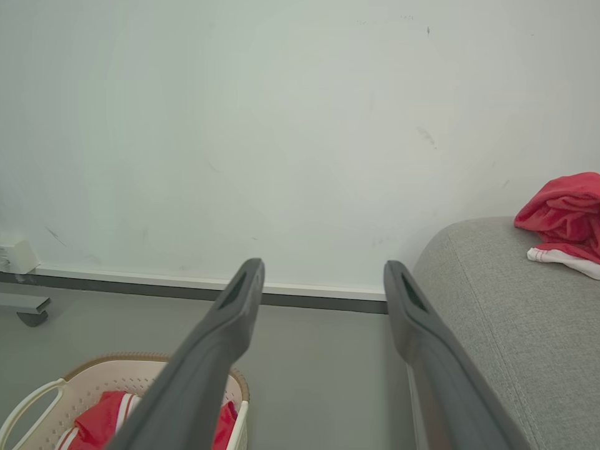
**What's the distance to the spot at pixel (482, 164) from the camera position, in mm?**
Around 547 mm

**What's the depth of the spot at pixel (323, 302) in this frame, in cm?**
Around 77 cm

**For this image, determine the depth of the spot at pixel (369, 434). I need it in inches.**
Around 19 in

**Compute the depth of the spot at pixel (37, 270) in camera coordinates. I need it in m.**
Around 0.89 m

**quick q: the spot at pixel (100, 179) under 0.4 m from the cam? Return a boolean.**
False

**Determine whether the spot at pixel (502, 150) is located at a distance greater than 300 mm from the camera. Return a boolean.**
True

